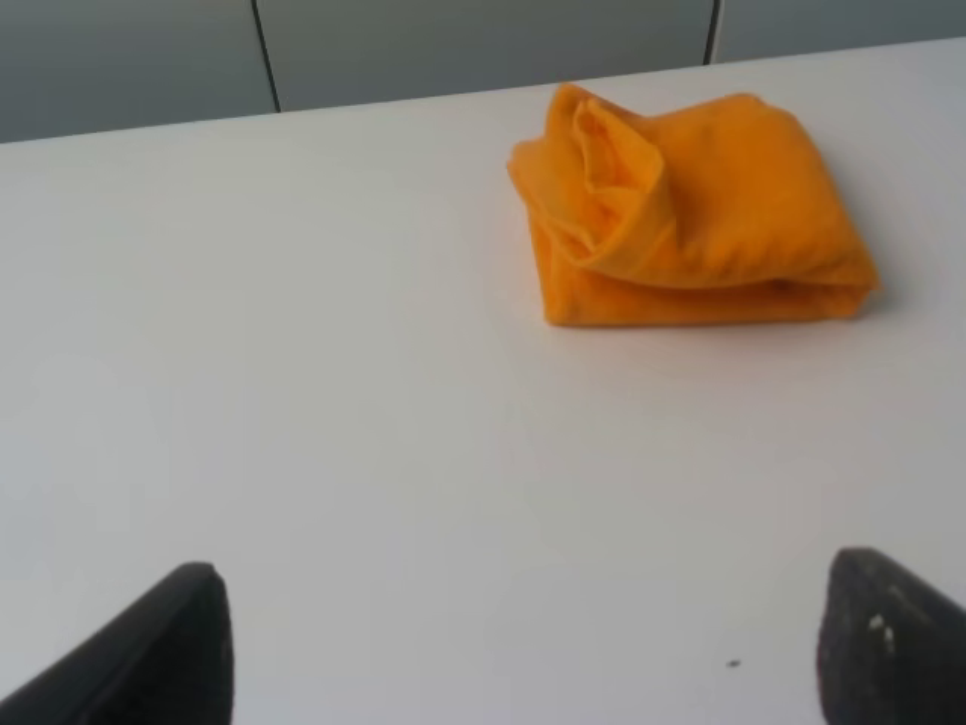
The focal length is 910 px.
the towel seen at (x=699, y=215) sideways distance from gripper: 11.2 centimeters to the right
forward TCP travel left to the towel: 39.2 centimeters
